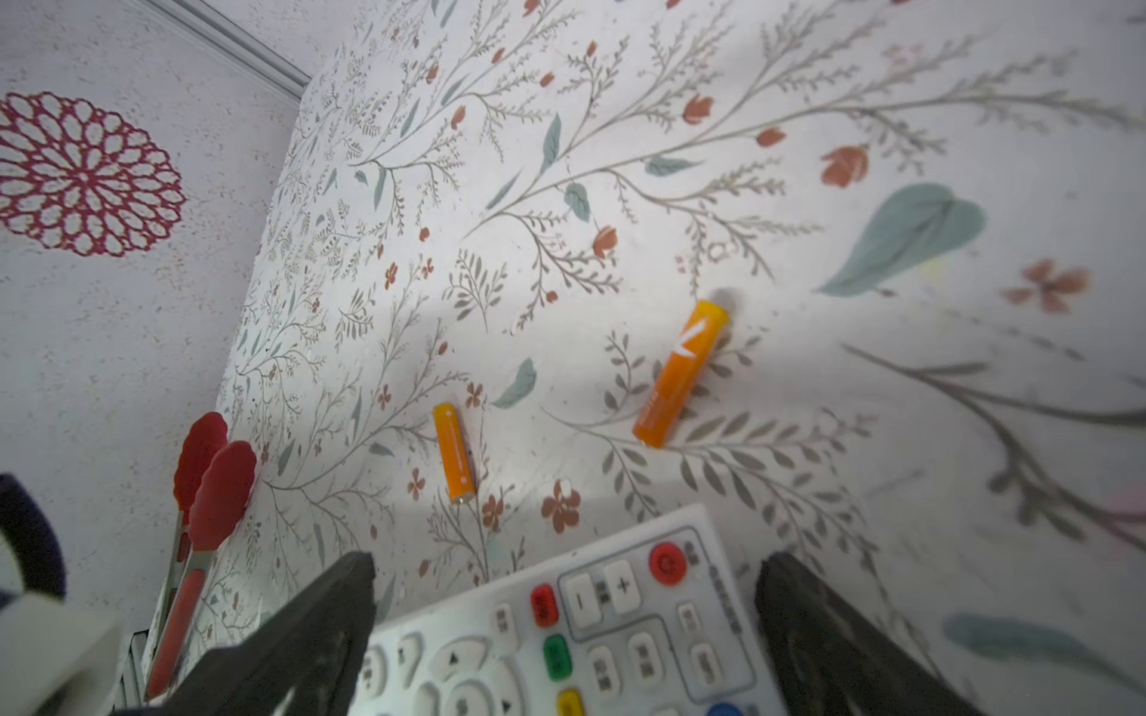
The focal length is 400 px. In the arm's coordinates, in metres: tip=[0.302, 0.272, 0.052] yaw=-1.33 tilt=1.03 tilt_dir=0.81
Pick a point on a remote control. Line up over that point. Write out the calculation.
Remote control: pixel (615, 630)
Where the gripper would land: (581, 572)
Gap right in the picture ≈ 0.007 m
Gap up in the picture ≈ -0.011 m
Picture right, in the arm's axes = (cos(yaw), sin(yaw)) = (cos(-1.33), sin(-1.33)) = (0.238, -0.971)
Picture up, in the arm's axes = (-sin(yaw), cos(yaw)) = (0.971, 0.238)
Move = gap right × picture right + gap up × picture up = 0.007 × (0.238, -0.971) + (-0.011) × (0.971, 0.238) = (-0.009, -0.009) m
Target = tip + move = (0.302, 0.272) + (-0.009, -0.009) = (0.293, 0.263) m
Length of the move = √((-0.009)² + (-0.009)²) = 0.013 m
Lined up already (within 0.02 m)? 0.013 < 0.02, so yes
